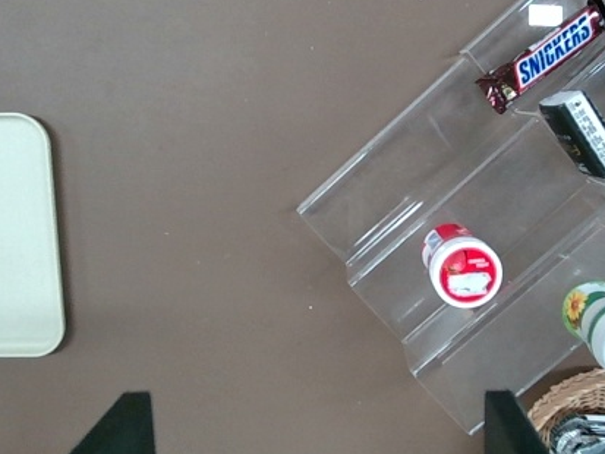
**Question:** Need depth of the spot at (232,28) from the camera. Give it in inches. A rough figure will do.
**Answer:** 23 in or so.

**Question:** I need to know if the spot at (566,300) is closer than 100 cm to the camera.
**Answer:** Yes.

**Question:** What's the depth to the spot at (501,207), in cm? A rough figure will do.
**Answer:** Looks like 58 cm.

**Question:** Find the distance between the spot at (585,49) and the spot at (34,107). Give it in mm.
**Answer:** About 538 mm.

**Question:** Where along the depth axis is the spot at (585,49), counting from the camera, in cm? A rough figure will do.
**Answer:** The spot at (585,49) sits about 51 cm away.

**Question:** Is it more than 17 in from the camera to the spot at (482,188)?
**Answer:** Yes.

